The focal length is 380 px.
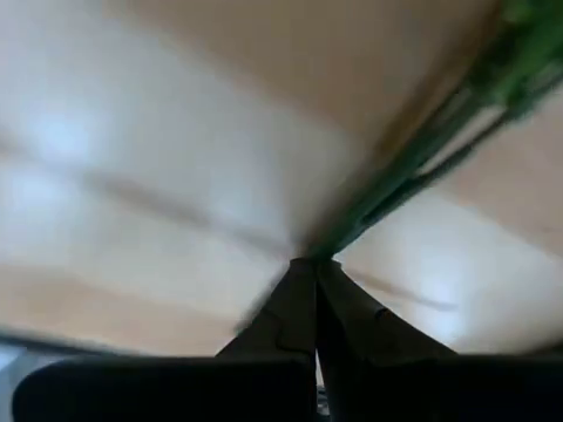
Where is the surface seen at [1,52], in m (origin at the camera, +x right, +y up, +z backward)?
(-0.047, 0.027, -0.063)

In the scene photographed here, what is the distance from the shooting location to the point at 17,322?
148 millimetres

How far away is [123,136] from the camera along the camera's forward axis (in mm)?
77

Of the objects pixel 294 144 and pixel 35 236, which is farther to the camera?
pixel 35 236

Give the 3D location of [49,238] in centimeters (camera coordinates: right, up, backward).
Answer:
(-6.5, -0.8, -10.5)

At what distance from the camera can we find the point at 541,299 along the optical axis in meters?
0.133

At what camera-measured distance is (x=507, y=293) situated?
5.11 inches

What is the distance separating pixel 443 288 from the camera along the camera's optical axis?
0.127 m

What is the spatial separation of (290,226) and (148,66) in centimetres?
5.2

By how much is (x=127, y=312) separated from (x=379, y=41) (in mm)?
126

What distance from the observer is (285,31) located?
2.38 inches

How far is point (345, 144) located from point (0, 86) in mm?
66

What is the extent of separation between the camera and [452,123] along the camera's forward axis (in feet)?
0.238

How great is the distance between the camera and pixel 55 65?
0.212ft

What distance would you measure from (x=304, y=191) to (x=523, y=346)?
0.472 ft

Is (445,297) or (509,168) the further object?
(445,297)

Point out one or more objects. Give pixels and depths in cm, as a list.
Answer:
- green stems (332, 239): 10.3 cm
